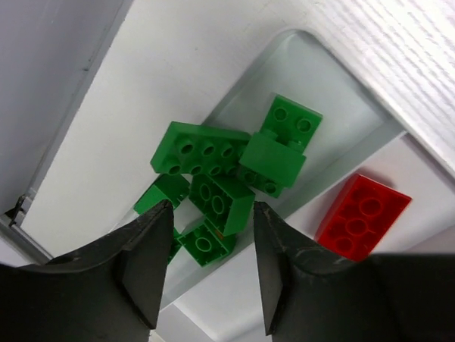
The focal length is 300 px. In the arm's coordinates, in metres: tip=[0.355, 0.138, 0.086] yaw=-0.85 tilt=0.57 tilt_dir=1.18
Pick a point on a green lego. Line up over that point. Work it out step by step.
Green lego: at (191, 149)
Where the gripper would land: (239, 168)
Error right in the picture ≈ -0.020 m
Error up in the picture ≈ 0.023 m
Picture right, in the arm's axes = (cos(yaw), sin(yaw)) = (cos(-0.85), sin(-0.85)) = (0.660, -0.751)
Picture up, in the arm's axes = (-sin(yaw), cos(yaw)) = (0.751, 0.660)
Move = error right × picture right + error up × picture up = -0.020 × (0.660, -0.751) + 0.023 × (0.751, 0.660) = (0.004, 0.030) m
New position = tip + move = (0.355, 0.138) + (0.004, 0.030) = (0.359, 0.168) m
Distance to move = √(0.004² + 0.030²) = 0.030 m
Lined up before the move (within 0.02 m)? 0.030 ≥ 0.02, so no
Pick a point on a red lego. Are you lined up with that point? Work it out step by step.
Red lego: at (367, 207)
Where the gripper would land: (239, 168)
Error right in the picture ≈ 0.081 m
Error up in the picture ≈ -0.014 m
Picture right, in the arm's axes = (cos(yaw), sin(yaw)) = (cos(-0.85), sin(-0.85)) = (0.660, -0.751)
Picture up, in the arm's axes = (-sin(yaw), cos(yaw)) = (0.751, 0.660)
Move = error right × picture right + error up × picture up = 0.081 × (0.660, -0.751) + (-0.014) × (0.751, 0.660) = (0.043, -0.070) m
New position = tip + move = (0.355, 0.138) + (0.043, -0.070) = (0.398, 0.068) m
Distance to move = √(0.043² + (-0.070)²) = 0.082 m
Lined up (within 0.02 m)? 0.082 ≥ 0.02, so no
